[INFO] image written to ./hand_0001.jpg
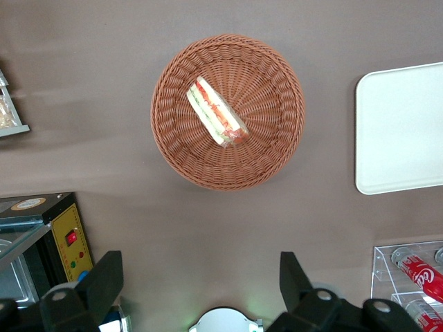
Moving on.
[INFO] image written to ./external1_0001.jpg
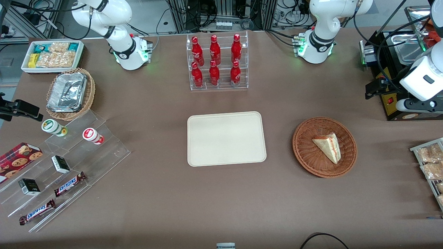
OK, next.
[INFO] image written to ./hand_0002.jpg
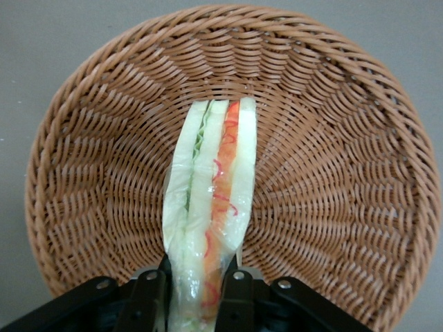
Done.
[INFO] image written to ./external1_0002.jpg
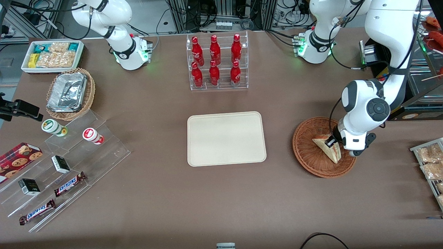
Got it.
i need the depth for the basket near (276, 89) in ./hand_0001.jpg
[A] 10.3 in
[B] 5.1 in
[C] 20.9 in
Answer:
C
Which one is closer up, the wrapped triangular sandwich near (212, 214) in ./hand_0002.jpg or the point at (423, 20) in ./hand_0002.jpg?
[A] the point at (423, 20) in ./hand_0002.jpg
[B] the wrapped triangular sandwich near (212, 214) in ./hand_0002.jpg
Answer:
B
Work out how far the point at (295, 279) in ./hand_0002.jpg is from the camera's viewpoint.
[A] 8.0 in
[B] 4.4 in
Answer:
B
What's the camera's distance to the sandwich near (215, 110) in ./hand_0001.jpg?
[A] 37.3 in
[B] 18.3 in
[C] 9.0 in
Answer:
B
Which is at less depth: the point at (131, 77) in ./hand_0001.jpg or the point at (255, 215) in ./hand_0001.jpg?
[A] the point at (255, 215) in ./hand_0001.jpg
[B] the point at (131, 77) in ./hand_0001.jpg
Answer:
B
